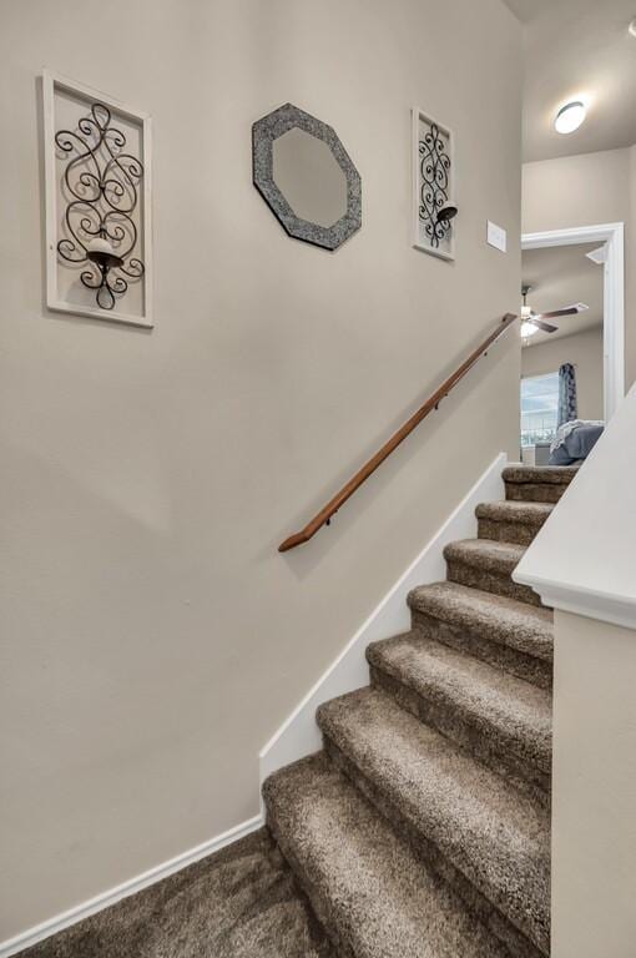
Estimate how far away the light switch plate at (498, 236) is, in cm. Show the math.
Edges: (488, 220), (505, 252)
Actual size ≈ 19.2 cm
Size in the image = √((505 - 488)² + (252 - 220)²) = 36 px
Focal length ≈ 420 px
Depth = focal length · actual size / size in the image = 420 · 19.2 / 36 = 224.0 cm
